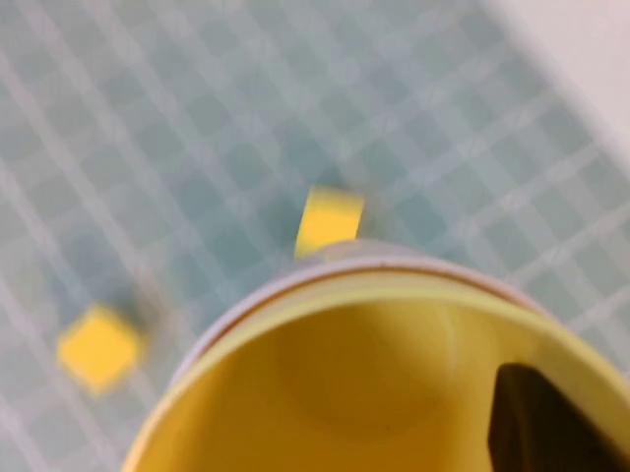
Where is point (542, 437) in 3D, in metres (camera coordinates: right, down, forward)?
(0.034, 0.028, 0.086)

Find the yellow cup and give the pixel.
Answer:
(335,394)

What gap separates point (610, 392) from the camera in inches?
3.90

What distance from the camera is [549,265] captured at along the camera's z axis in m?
0.365

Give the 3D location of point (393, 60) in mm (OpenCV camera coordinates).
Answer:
(55, -117, 382)

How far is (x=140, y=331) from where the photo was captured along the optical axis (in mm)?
353

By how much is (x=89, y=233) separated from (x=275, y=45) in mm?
165

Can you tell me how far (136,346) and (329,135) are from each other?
0.564 feet

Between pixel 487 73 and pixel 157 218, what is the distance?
0.743 ft

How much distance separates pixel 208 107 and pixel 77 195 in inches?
3.78

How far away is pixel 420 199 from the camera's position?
0.369 m

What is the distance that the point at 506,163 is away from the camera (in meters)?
0.373

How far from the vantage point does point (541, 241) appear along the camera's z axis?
0.367 meters

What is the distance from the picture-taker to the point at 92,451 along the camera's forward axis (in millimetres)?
344

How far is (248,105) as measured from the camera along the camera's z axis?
374 mm
